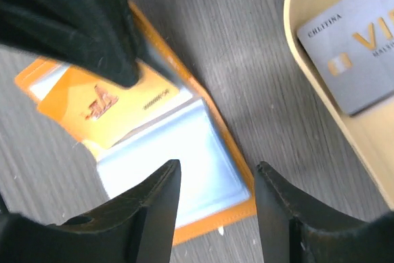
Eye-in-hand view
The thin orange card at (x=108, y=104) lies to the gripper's left.
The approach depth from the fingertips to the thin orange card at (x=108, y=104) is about 49 mm.
